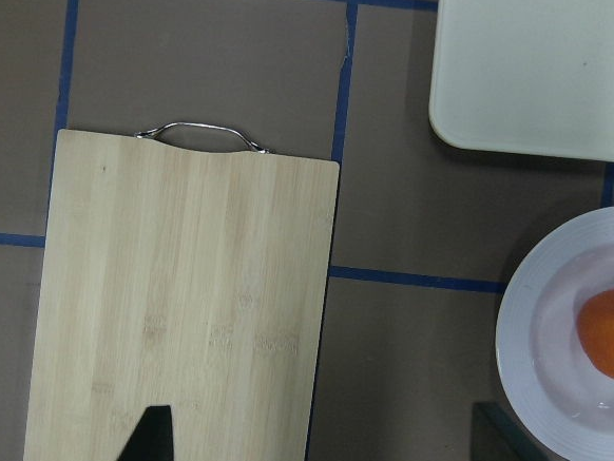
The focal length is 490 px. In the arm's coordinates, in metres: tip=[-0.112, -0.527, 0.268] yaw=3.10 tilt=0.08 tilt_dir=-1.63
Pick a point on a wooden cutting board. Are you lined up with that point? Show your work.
Wooden cutting board: at (186, 256)
Where the gripper would land: (293, 299)
Offset right in the image ≈ -0.092 m
Offset up in the image ≈ 0.038 m
Image right, in the arm's axes = (cos(yaw), sin(yaw)) = (cos(3.10), sin(3.10)) = (-0.999, 0.042)
Image up, in the arm's axes = (-sin(yaw), cos(yaw)) = (-0.042, -0.999)
Move = offset right × image right + offset up × image up = -0.092 × (-0.999, 0.042) + 0.038 × (-0.042, -0.999) = (0.090, -0.042) m
Goal = tip + move = (-0.112, -0.527) + (0.090, -0.042) = (-0.022, -0.569) m
Distance to move = √(0.090² + (-0.042)²) = 0.099 m
Lined up (within 0.02 m)? 0.099 ≥ 0.02, so no
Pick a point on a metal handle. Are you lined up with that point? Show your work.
Metal handle: at (155, 132)
Where the gripper would land: (293, 299)
Offset right in the image ≈ -0.117 m
Offset up in the image ≈ 0.145 m
Image right, in the arm's axes = (cos(yaw), sin(yaw)) = (cos(3.10), sin(3.10)) = (-0.999, 0.042)
Image up, in the arm's axes = (-sin(yaw), cos(yaw)) = (-0.042, -0.999)
Move = offset right × image right + offset up × image up = -0.117 × (-0.999, 0.042) + 0.145 × (-0.042, -0.999) = (0.111, -0.150) m
Goal = tip + move = (-0.112, -0.527) + (0.111, -0.150) = (-0.001, -0.677) m
Distance to move = √(0.111² + (-0.150)²) = 0.187 m
Lined up (within 0.02 m)? 0.187 ≥ 0.02, so no
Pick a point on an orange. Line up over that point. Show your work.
Orange: at (596, 314)
Where the gripper would land: (293, 299)
Offset right in the image ≈ 0.247 m
Offset up in the image ≈ -0.013 m
Image right, in the arm's axes = (cos(yaw), sin(yaw)) = (cos(3.10), sin(3.10)) = (-0.999, 0.042)
Image up, in the arm's axes = (-sin(yaw), cos(yaw)) = (-0.042, -0.999)
Move = offset right × image right + offset up × image up = 0.247 × (-0.999, 0.042) + (-0.013) × (-0.042, -0.999) = (-0.246, 0.023) m
Goal = tip + move = (-0.112, -0.527) + (-0.246, 0.023) = (-0.358, -0.504) m
Distance to move = √((-0.246)² + 0.023²) = 0.247 m
Lined up already (within 0.02 m)? 0.247 ≥ 0.02, so no
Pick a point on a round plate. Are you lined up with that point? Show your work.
Round plate: at (558, 394)
Where the gripper would land: (293, 299)
Offset right in the image ≈ 0.224 m
Offset up in the image ≈ -0.082 m
Image right, in the arm's axes = (cos(yaw), sin(yaw)) = (cos(3.10), sin(3.10)) = (-0.999, 0.042)
Image up, in the arm's axes = (-sin(yaw), cos(yaw)) = (-0.042, -0.999)
Move = offset right × image right + offset up × image up = 0.224 × (-0.999, 0.042) + (-0.082) × (-0.042, -0.999) = (-0.220, 0.091) m
Goal = tip + move = (-0.112, -0.527) + (-0.220, 0.091) = (-0.332, -0.436) m
Distance to move = √((-0.220)² + 0.091²) = 0.238 m
Lined up (within 0.02 m)? 0.238 ≥ 0.02, so no
